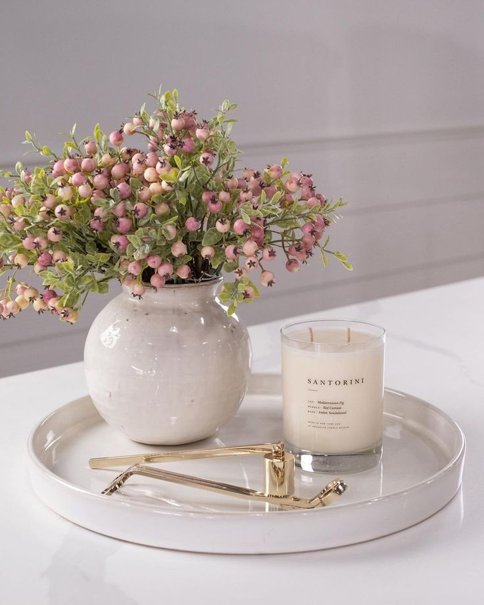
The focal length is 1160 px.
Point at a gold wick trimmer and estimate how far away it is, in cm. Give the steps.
Pixel: (272, 475)
Opposite edges: (89, 461), (345, 484)
Span in pixels = √((345 − 89)² + (484 − 461)²) = 257 px
Actual span ≈ 19.8 cm
Distance = focal length × actual span / span in pixels = 1160 × 19.8 / 257 = 89.4 cm
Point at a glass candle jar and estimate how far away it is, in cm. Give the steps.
Pixel: (333, 393)
Opposite edges: (331, 319), (336, 471)
Span in pixels = √((336 − 331)² + (471 − 319)²) = 152 px
Actual span ≈ 12.3 cm
Distance = focal length × actual span / span in pixels = 1160 × 12.3 / 152 = 93.9 cm
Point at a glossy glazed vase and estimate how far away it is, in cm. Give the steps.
Pixel: (167, 363)
Opposite edges: (88, 387), (248, 338)
Span in pixels = √((248 − 88)² + (387 − 338)²) = 167 px
Actual span ≈ 14.1 cm
Distance = focal length × actual span / span in pixels = 1160 × 14.1 / 167 = 97.9 cm
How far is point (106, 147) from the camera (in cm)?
94.2
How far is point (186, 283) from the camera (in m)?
0.977
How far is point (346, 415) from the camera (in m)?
0.936
